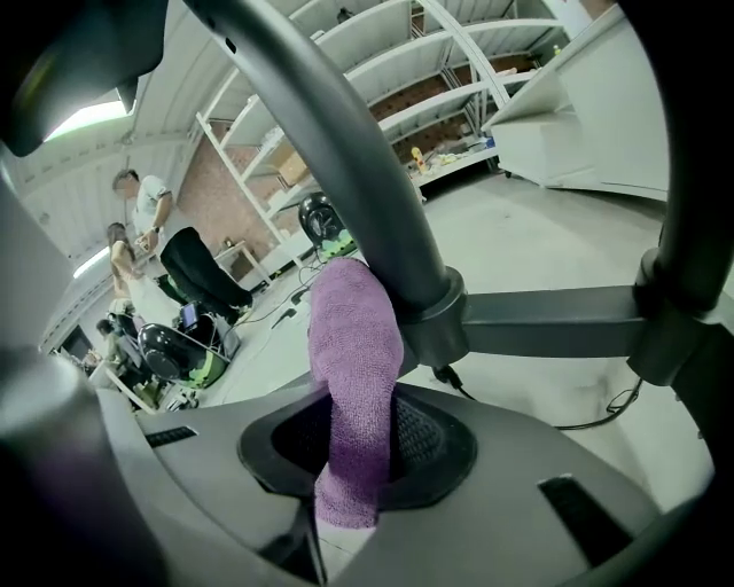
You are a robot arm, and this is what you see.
point (233, 186) or point (243, 284) farther away:
point (243, 284)
point (463, 156) z distance from camera (cm):
87.0
point (463, 156)–point (270, 304) distance (cm):
169.0
distance camera to point (335, 276) (cm):
11.5
depth to point (469, 257) (cm):
38.1
farthest of point (283, 407) and point (270, 304):
point (270, 304)
point (335, 276) distance from point (233, 186) (cm):
296.6
spatial distance point (243, 284) to point (469, 257) (cm):
367.8
